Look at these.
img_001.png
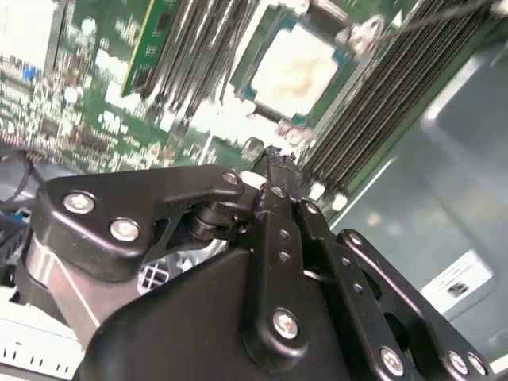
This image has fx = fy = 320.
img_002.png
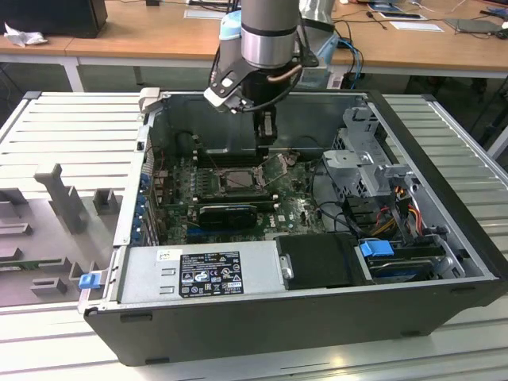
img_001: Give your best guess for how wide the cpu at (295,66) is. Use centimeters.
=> 4.3
